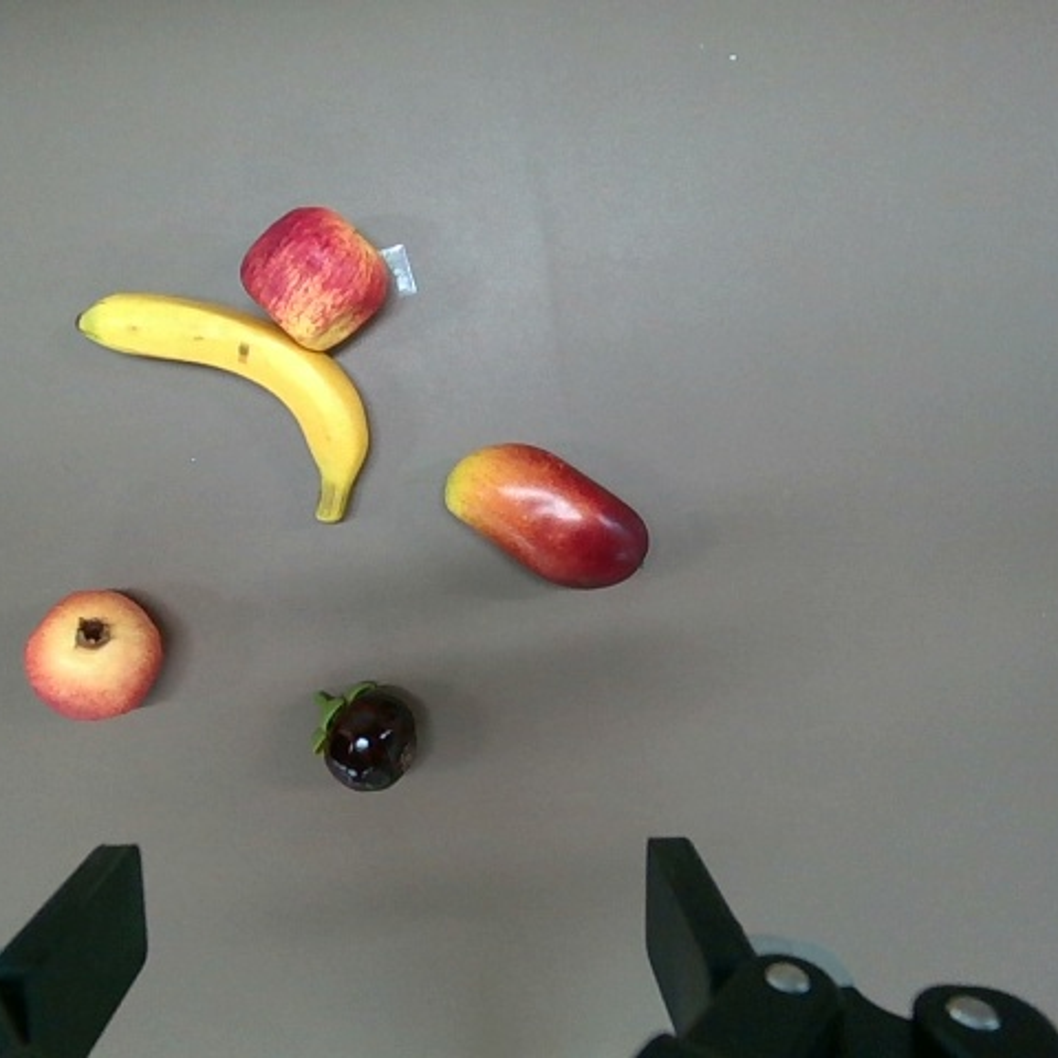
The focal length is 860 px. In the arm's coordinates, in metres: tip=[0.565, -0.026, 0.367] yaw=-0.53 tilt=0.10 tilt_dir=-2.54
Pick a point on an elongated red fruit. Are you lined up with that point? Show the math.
Elongated red fruit: at (519, 494)
Where the gripper would land: (464, 528)
Error right in the image ≈ 0.033 m
Error up in the image ≈ 0.027 m
Image right, in the arm's axes = (cos(yaw), sin(yaw)) = (cos(-0.53), sin(-0.53)) = (0.863, -0.506)
Image up, in the arm's axes = (-sin(yaw), cos(yaw)) = (0.506, 0.863)
Move = error right · image right + error up · image up = 0.033 · (0.863, -0.506) + 0.027 · (0.506, 0.863) = (0.042, 0.007) m
New position = tip + move = (0.565, -0.026) + (0.042, 0.007) = (0.607, -0.019) m
Length of the move = √(0.042² + 0.007²) = 0.043 m
Lined up (within 0.02 m)? 0.043 ≥ 0.02, so no
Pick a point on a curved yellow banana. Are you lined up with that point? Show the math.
Curved yellow banana: at (142, 325)
Where the gripper would land: (464, 528)
Error right in the image ≈ -0.180 m
Error up in the image ≈ 0.127 m
Image right, in the arm's axes = (cos(yaw), sin(yaw)) = (cos(-0.53), sin(-0.53)) = (0.863, -0.506)
Image up, in the arm's axes = (-sin(yaw), cos(yaw)) = (0.506, 0.863)
Move = error right · image right + error up · image up = -0.180 · (0.863, -0.506) + 0.127 · (0.506, 0.863) = (-0.091, 0.201) m
New position = tip + move = (0.565, -0.026) + (-0.091, 0.201) = (0.474, 0.175) m
Length of the move = √((-0.091)² + 0.201²) = 0.221 m
Lined up (within 0.02 m)? 0.221 ≥ 0.02, so no
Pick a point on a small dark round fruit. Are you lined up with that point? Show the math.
Small dark round fruit: at (366, 739)
Where the gripper would land: (464, 528)
Error right in the image ≈ -0.060 m
Error up in the image ≈ -0.120 m
Image right, in the arm's axes = (cos(yaw), sin(yaw)) = (cos(-0.53), sin(-0.53)) = (0.863, -0.506)
Image up, in the arm's axes = (-sin(yaw), cos(yaw)) = (0.506, 0.863)
Move = error right · image right + error up · image up = -0.060 · (0.863, -0.506) + (-0.120) · (0.506, 0.863) = (-0.112, -0.073) m
New position = tip + move = (0.565, -0.026) + (-0.112, -0.073) = (0.453, -0.099) m
Length of the move = √((-0.112)² + (-0.073)²) = 0.134 m
Lined up (within 0.02 m)? 0.134 ≥ 0.02, so no
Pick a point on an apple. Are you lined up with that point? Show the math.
Apple: at (318, 276)
Where the gripper would land: (464, 528)
Error right in the image ≈ -0.072 m
Error up in the image ≈ 0.147 m
Image right, in the arm's axes = (cos(yaw), sin(yaw)) = (cos(-0.53), sin(-0.53)) = (0.863, -0.506)
Image up, in the arm's axes = (-sin(yaw), cos(yaw)) = (0.506, 0.863)
Move = error right · image right + error up · image up = -0.072 · (0.863, -0.506) + 0.147 · (0.506, 0.863) = (0.012, 0.163) m
New position = tip + move = (0.565, -0.026) + (0.012, 0.163) = (0.577, 0.137) m
Length of the move = √(0.012² + 0.163²) = 0.163 m
Lined up (within 0.02 m)? 0.163 ≥ 0.02, so no
